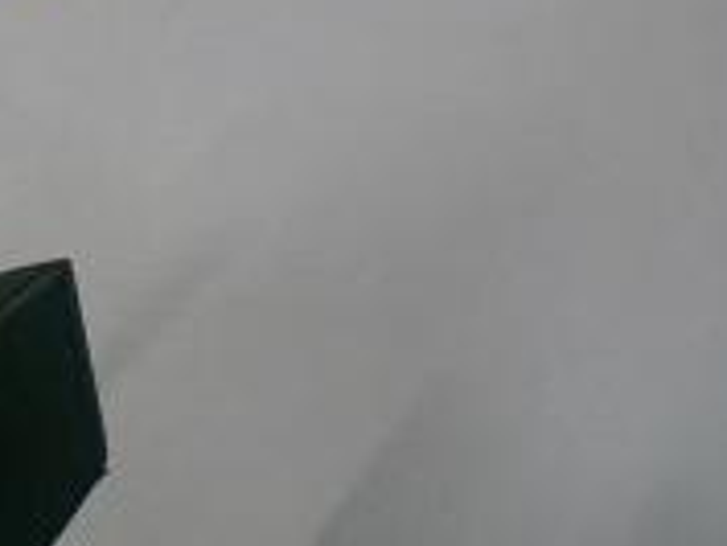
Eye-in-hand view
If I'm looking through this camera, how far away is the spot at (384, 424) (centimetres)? 14.0
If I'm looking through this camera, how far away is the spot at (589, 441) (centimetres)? 13.1
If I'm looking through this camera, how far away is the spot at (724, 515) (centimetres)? 12.1
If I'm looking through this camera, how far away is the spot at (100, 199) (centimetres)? 17.8
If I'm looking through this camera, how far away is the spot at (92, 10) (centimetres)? 21.2
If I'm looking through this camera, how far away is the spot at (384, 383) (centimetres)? 14.4
